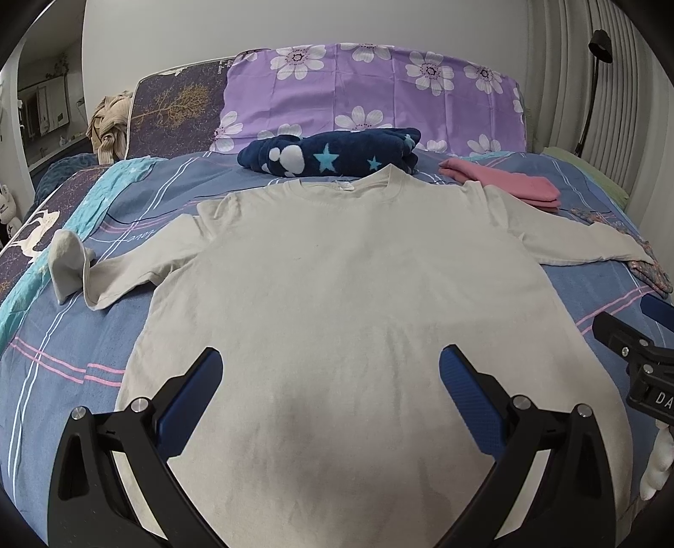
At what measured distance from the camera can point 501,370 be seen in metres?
0.167

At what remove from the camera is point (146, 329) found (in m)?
0.193

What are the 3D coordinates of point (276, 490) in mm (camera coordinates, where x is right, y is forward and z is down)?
(-34, 109, 125)

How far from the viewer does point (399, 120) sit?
919 millimetres

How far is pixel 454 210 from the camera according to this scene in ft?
1.163

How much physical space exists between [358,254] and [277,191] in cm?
20.2

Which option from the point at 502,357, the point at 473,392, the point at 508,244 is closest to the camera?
the point at 473,392

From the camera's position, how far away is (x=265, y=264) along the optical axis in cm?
26.4

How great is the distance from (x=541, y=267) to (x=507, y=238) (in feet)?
0.212

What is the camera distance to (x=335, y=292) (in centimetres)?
23.2

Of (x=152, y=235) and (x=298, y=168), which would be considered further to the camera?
(x=298, y=168)

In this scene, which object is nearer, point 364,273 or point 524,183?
point 364,273

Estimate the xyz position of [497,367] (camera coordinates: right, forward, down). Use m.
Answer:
(0.128, 0.170, 0.074)

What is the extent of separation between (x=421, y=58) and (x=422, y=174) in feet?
2.895

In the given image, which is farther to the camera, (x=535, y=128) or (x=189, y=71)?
(x=535, y=128)

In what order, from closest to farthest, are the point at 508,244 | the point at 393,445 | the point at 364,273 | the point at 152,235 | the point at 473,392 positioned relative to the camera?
1. the point at 473,392
2. the point at 393,445
3. the point at 364,273
4. the point at 508,244
5. the point at 152,235

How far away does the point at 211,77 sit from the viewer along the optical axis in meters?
0.816

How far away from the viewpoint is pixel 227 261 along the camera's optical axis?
26.6 centimetres

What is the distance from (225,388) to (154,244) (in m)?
0.274

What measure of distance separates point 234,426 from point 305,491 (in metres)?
0.062

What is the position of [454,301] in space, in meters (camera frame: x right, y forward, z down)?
(0.108, 0.223, 0.026)

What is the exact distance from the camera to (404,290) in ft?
0.767

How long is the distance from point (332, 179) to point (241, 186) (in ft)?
0.574
